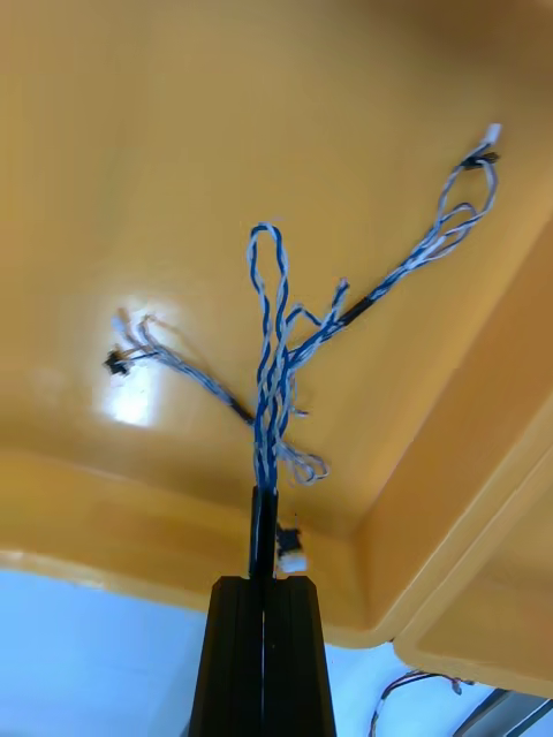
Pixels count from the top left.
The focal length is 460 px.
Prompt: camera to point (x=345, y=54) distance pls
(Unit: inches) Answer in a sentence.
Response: The camera sees point (x=345, y=54) at a depth of 7.4 in.

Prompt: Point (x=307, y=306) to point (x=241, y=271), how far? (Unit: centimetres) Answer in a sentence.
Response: The vector from point (x=307, y=306) to point (x=241, y=271) has a length of 3.9 cm.

